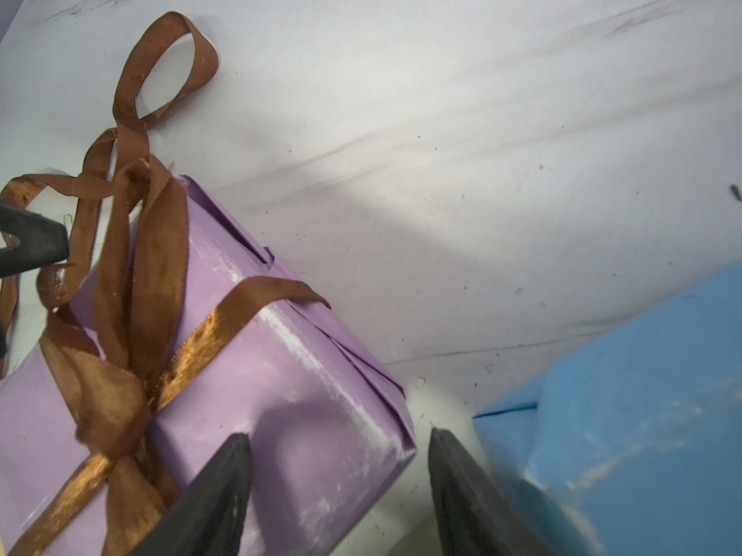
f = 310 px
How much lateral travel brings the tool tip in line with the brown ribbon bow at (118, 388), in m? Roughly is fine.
0.07 m left to line up with the brown ribbon bow at (118, 388).
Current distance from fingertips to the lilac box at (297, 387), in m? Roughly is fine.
Estimated at 0.02 m.
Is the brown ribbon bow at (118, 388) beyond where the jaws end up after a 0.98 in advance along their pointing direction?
no
